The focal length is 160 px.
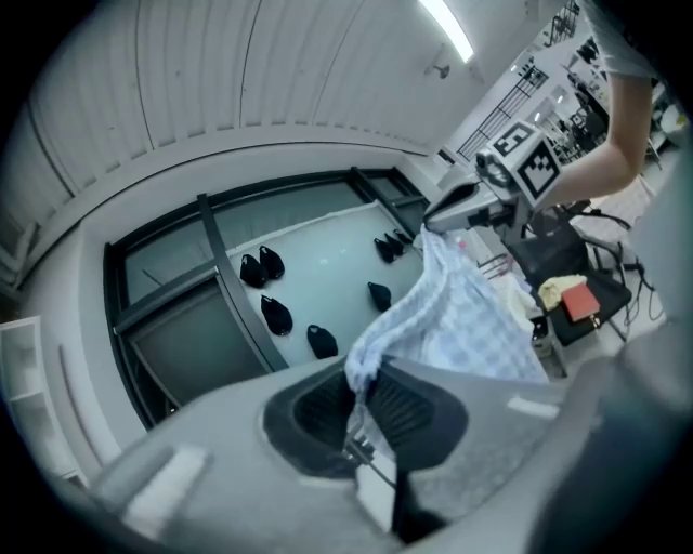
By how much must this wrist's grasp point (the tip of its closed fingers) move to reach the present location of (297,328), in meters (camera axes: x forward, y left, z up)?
(0.835, 0.352, -0.278)

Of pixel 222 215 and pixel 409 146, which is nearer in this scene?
pixel 222 215

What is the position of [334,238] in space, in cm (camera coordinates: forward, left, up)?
(133.4, 16.2, 29.9)

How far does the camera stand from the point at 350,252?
4.386 feet

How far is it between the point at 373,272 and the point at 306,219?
750 mm

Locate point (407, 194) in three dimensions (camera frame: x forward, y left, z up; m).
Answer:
(2.254, -0.811, 1.209)

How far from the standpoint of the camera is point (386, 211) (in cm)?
173.1

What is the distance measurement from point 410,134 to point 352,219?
82.91 inches

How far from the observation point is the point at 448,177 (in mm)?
1843

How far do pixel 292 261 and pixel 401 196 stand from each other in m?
1.899

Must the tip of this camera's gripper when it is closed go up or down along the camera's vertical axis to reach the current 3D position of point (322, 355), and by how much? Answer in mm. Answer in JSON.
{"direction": "down", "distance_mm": 429}

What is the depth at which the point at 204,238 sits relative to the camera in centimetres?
97.2

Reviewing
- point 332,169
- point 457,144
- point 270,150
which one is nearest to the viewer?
point 270,150

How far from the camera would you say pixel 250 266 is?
0.908 m

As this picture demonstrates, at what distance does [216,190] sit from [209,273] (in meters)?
0.758

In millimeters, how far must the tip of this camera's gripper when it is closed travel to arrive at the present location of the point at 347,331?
999

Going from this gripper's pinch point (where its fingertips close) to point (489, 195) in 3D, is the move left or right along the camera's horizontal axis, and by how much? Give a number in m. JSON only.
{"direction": "right", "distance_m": 0.161}

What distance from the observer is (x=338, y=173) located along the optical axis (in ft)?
5.630

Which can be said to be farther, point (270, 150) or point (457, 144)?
point (457, 144)

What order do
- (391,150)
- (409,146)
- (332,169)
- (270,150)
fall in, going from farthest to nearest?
(409,146) > (391,150) > (332,169) > (270,150)

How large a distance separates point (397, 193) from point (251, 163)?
1.909m

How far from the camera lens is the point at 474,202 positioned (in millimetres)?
171

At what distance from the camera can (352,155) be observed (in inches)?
64.11

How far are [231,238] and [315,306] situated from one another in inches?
33.10

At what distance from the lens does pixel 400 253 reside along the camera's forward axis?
152.7 cm

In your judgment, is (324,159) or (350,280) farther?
(324,159)

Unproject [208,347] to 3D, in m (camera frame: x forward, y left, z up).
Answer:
(0.763, 0.894, -0.454)
